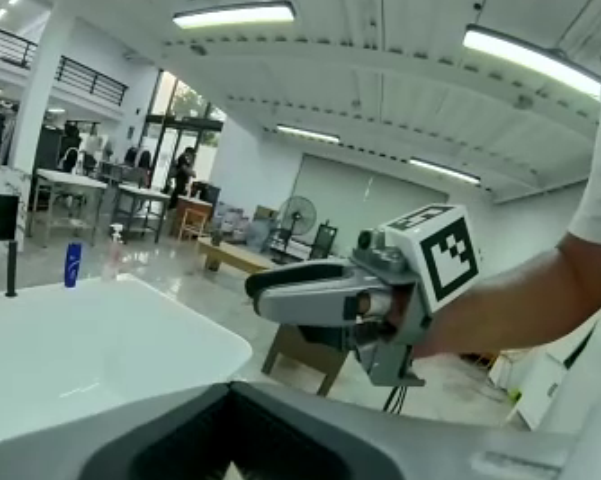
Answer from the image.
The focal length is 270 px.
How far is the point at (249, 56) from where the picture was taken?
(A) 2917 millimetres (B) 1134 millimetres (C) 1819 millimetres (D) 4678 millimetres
A
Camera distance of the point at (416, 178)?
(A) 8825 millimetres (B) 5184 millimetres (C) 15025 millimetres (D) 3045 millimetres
B
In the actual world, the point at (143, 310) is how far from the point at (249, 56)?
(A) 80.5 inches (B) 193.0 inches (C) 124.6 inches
C
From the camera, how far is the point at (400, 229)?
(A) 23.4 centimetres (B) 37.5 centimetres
A
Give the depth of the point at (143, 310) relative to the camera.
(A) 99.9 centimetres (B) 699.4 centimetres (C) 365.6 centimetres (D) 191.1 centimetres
A
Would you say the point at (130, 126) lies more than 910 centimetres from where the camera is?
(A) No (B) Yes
A
